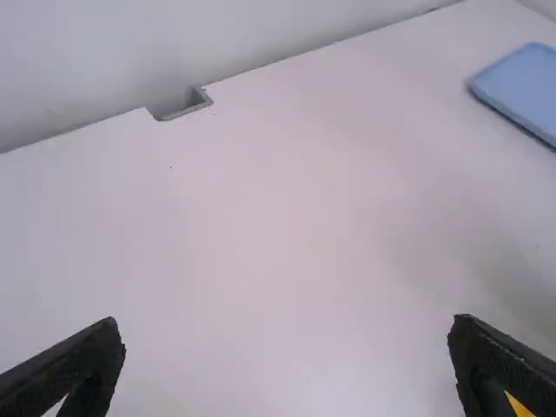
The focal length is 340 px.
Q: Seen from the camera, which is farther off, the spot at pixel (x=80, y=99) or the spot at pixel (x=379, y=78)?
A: spot at pixel (x=379, y=78)
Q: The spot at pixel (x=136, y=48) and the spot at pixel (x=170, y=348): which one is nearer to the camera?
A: spot at pixel (x=170, y=348)
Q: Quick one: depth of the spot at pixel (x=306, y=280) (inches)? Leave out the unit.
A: 10.6
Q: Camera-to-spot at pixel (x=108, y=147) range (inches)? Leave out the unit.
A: 12.3
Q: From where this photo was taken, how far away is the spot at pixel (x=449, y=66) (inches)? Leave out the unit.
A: 20.1
